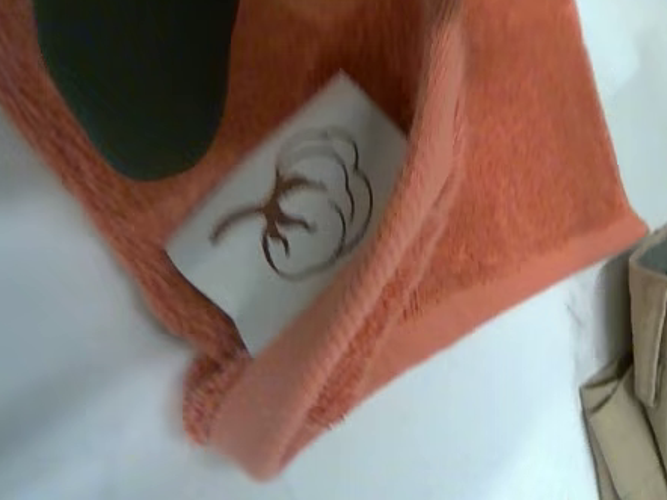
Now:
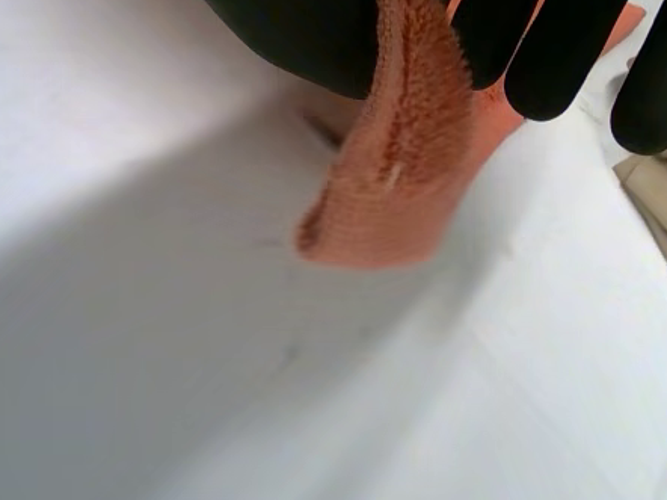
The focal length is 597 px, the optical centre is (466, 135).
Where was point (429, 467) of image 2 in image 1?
out of view
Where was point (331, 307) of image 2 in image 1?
out of view
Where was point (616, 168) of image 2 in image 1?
[583, 391]
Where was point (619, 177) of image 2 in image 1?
[583, 404]
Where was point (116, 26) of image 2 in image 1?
[21, 189]
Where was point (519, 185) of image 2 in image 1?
[481, 425]
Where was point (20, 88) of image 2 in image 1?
out of view
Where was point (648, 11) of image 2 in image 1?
[655, 168]
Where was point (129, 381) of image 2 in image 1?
out of view
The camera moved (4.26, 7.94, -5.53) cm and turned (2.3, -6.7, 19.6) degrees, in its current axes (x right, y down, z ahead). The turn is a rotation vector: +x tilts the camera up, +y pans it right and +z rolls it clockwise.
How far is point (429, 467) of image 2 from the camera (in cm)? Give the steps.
Match in image 1: out of view, so can't triangulate
Depth by eye ~ 17.4 cm
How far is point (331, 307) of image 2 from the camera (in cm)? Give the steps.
Match in image 1: out of view, so can't triangulate
Depth by eye ~ 18.2 cm
